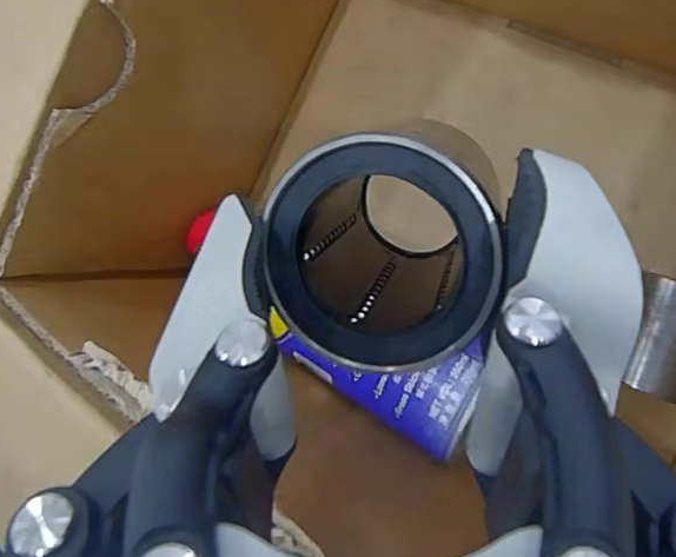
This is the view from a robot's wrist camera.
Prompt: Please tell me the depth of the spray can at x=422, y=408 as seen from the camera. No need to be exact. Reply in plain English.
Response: In camera coordinates, the spray can at x=422, y=408 has a depth of 0.26 m.

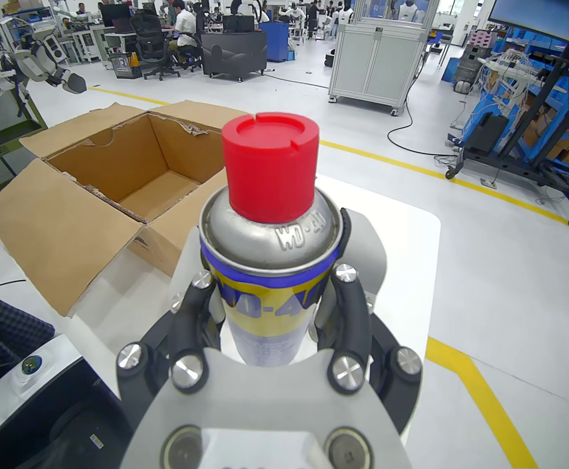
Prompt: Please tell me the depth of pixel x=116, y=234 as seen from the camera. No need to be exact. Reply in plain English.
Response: In camera coordinates, pixel x=116, y=234 has a depth of 0.24 m.

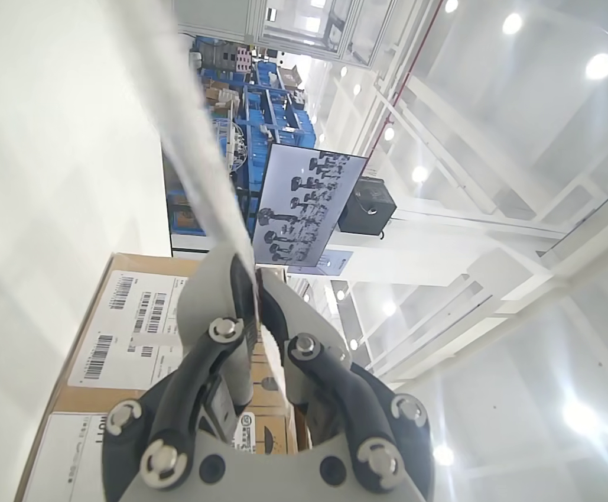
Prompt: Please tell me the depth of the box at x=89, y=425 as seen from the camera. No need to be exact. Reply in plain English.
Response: In camera coordinates, the box at x=89, y=425 has a depth of 0.15 m.

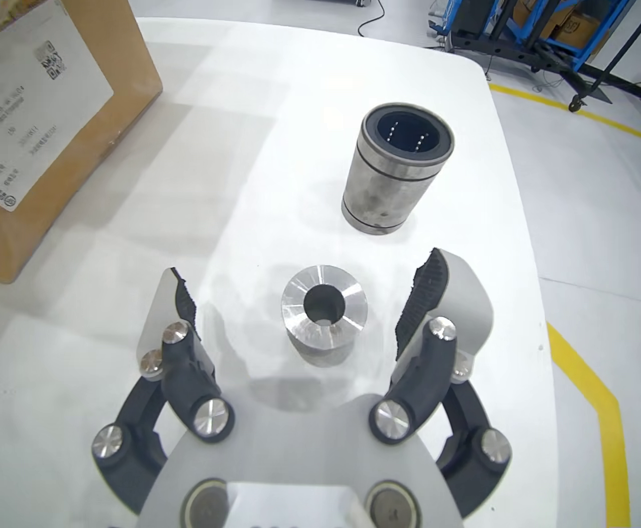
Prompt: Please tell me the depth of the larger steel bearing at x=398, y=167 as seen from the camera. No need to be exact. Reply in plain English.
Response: In camera coordinates, the larger steel bearing at x=398, y=167 has a depth of 0.12 m.

